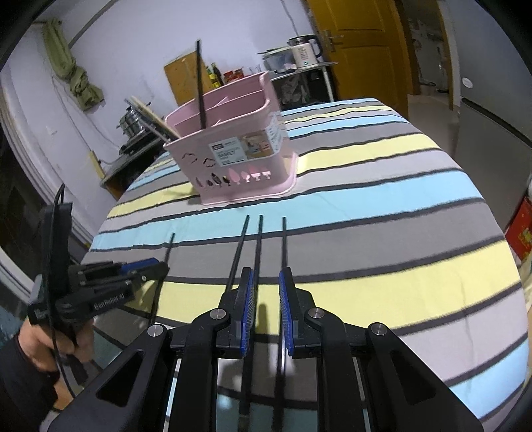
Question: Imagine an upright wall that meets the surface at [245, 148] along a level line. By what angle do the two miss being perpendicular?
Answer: Approx. 88 deg.

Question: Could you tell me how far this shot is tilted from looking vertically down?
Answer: Approx. 48 deg.

